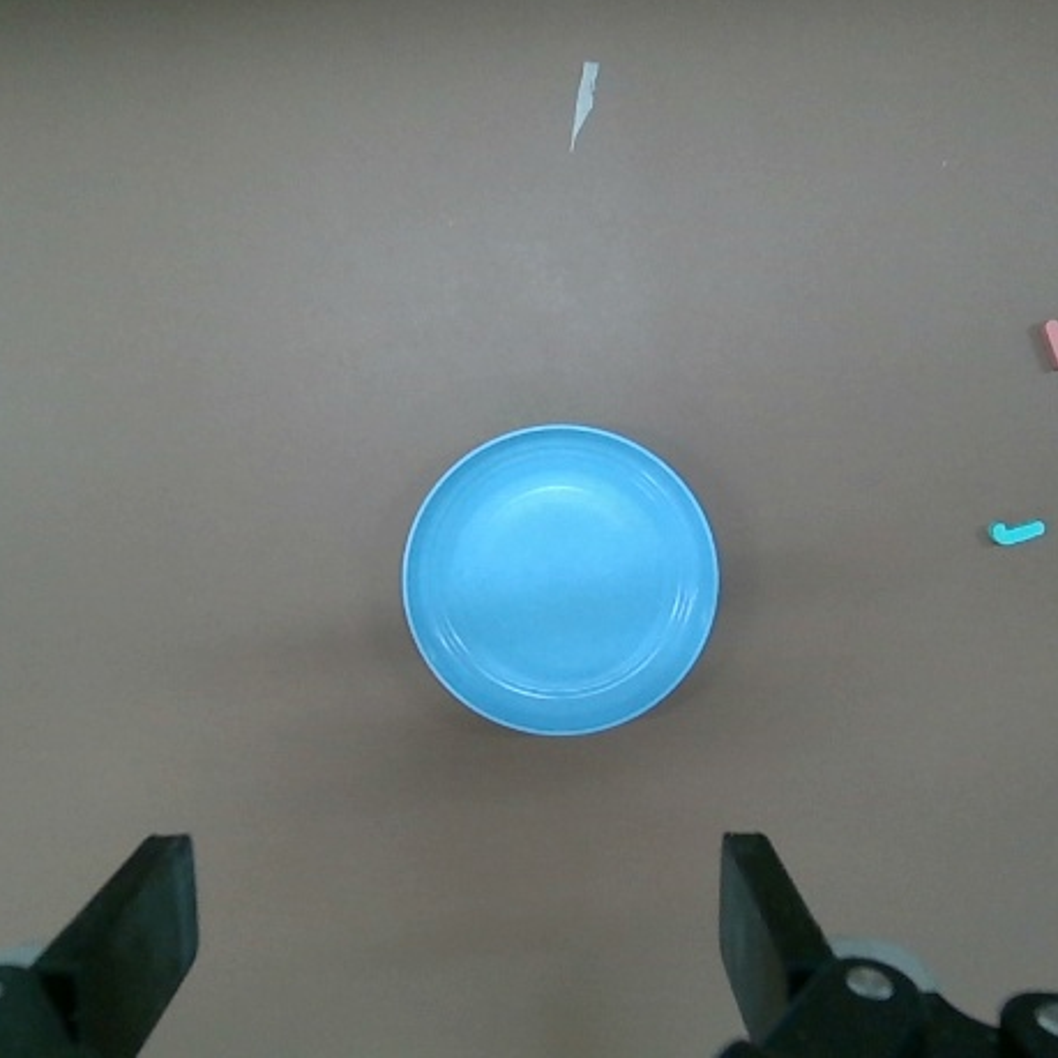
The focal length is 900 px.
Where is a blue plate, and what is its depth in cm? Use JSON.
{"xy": [558, 563], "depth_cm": 57.4}
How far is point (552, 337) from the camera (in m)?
0.565
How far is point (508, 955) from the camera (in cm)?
60.7
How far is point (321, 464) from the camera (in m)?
0.575
